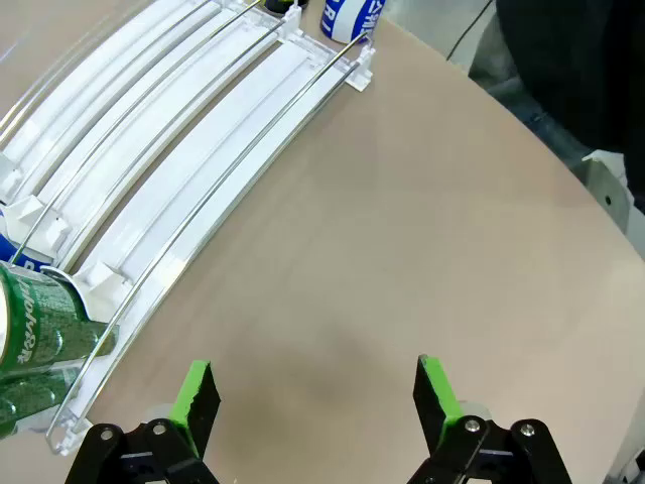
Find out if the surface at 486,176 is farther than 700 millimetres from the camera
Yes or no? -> no
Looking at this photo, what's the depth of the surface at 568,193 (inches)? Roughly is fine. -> 13 inches
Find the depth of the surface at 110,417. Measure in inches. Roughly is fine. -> 8 inches
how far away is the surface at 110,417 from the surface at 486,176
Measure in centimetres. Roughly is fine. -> 36 centimetres
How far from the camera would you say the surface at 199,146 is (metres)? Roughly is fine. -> 0.26 metres
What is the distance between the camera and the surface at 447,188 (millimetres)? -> 292 millimetres
